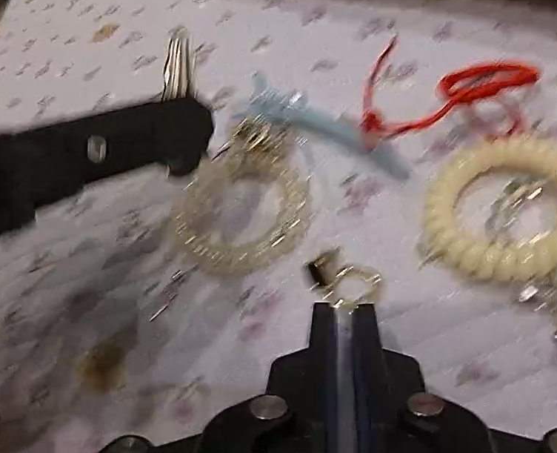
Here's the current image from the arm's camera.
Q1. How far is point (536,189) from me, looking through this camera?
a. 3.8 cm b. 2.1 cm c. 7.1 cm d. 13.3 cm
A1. d

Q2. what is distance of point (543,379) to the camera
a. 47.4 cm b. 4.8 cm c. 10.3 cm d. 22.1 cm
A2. c

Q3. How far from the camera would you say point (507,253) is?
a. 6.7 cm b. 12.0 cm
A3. b

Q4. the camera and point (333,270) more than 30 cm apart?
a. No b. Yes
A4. a

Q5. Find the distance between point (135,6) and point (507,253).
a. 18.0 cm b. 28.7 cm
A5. b

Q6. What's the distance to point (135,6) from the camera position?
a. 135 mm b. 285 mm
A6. b

